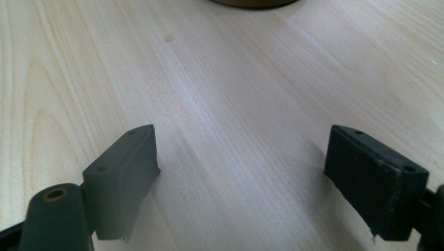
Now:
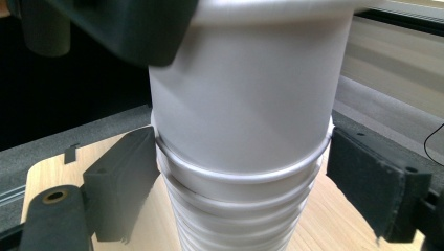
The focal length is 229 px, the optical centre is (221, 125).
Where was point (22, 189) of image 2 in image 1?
out of view
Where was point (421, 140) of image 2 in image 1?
out of view
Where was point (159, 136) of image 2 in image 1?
moved
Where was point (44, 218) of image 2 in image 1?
on the gripper
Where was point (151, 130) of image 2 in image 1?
on the gripper
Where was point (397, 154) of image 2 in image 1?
on the gripper
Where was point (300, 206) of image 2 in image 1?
out of view
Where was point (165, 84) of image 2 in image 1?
out of view
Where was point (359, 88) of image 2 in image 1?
out of view
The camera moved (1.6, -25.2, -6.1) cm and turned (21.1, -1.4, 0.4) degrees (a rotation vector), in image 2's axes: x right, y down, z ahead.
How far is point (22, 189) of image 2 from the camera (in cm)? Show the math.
In image 1: out of view, so can't triangulate
Depth by eye ~ 120.9 cm
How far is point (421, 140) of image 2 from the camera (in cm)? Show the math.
In image 1: out of view, so can't triangulate
Depth by eye ~ 136.2 cm
